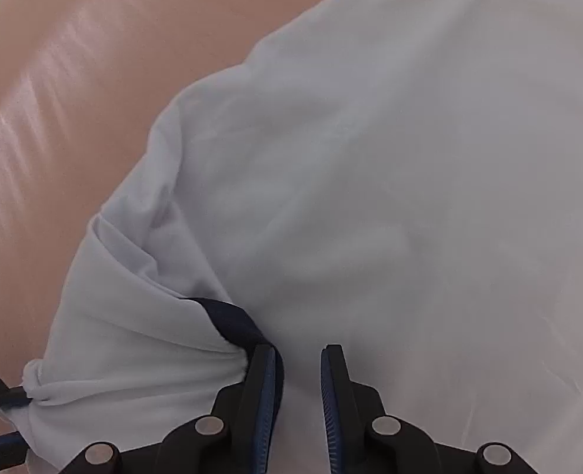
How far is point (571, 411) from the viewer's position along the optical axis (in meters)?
0.102

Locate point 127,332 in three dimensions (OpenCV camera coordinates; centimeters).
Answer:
(-6.4, 3.6, 12.8)

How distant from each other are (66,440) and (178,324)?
0.304ft

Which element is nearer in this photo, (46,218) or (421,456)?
(421,456)

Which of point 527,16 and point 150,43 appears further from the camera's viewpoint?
point 150,43

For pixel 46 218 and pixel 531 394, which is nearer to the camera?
pixel 531 394

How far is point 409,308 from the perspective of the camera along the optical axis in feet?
0.406

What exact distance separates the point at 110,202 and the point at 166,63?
79 mm

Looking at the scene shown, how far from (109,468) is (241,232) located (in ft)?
0.313

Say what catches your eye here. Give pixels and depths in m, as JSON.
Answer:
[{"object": "navy cuff", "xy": [237, 319], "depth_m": 0.125}, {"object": "garment", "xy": [419, 176], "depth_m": 0.129}]

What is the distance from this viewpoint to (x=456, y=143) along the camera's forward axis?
0.419 feet

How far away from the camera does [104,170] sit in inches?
6.36

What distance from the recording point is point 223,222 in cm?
13.9

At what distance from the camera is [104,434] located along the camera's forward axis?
0.415 ft

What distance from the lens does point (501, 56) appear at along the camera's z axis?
12.8 centimetres

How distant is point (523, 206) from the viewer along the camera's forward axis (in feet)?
0.391

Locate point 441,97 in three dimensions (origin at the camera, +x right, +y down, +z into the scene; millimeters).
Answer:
(60, -58, 131)

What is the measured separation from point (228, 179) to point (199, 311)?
0.052m
